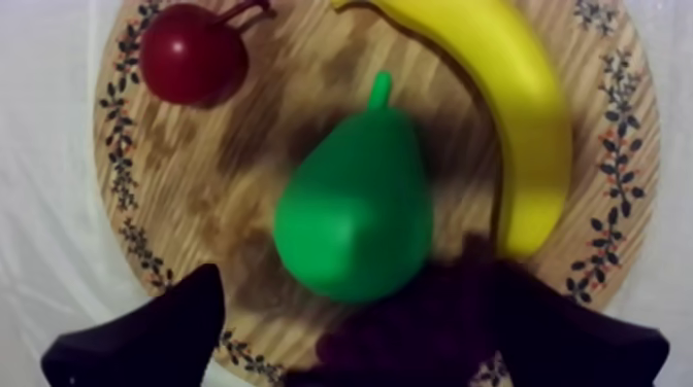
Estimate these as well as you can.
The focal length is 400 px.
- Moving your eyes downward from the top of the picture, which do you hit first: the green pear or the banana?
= the banana
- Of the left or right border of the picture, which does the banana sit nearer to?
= right
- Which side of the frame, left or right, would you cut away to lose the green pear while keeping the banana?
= left
